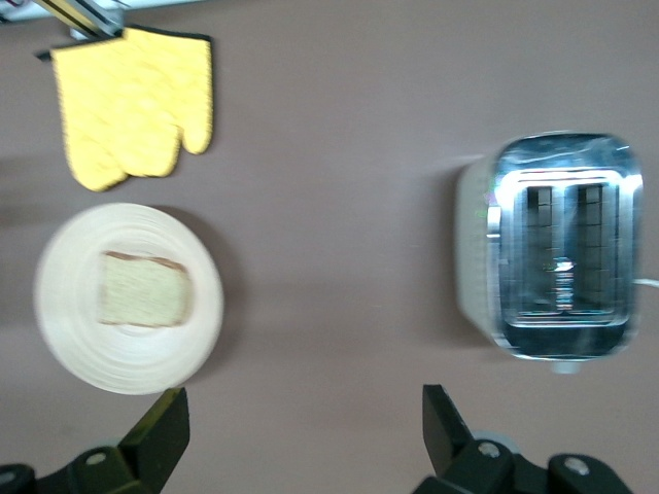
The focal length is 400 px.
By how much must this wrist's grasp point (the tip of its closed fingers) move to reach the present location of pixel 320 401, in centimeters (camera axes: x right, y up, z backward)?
(-0.8, -18.7, -47.7)

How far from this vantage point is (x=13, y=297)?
0.68 meters

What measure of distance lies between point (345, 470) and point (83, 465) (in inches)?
24.82

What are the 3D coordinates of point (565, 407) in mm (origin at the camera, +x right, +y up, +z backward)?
(360, -244, -608)

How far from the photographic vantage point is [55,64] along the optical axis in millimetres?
623

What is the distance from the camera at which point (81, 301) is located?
0.64m

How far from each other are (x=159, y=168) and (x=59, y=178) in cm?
18.6

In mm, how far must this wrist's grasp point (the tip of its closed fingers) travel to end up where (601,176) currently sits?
408

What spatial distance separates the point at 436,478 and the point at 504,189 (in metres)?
0.39

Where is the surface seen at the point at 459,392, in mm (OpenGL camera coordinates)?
(200, -225, -620)

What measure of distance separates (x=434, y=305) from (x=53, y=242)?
0.61 meters

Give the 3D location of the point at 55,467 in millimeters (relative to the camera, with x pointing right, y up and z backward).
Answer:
(-484, -384, -691)

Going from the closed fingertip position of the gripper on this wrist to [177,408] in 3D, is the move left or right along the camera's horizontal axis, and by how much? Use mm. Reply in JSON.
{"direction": "left", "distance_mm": 43}

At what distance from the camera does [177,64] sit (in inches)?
23.84

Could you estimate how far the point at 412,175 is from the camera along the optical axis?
1.983 ft

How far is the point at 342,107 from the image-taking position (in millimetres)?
607

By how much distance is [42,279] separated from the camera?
24.68 inches

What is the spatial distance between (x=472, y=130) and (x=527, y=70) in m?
0.12

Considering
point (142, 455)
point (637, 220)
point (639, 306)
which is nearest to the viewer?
point (142, 455)

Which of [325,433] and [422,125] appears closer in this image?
[422,125]

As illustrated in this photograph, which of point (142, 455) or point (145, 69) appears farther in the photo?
point (145, 69)

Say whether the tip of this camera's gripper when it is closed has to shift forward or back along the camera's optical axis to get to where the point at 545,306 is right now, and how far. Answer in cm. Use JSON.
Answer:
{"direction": "forward", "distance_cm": 27.4}

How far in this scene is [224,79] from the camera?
0.62 m

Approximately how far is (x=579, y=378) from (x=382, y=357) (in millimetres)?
301

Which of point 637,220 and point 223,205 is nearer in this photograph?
point 637,220

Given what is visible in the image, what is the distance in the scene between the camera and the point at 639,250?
58.5 cm

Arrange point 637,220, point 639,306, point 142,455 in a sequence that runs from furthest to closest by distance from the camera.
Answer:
point 639,306 → point 637,220 → point 142,455
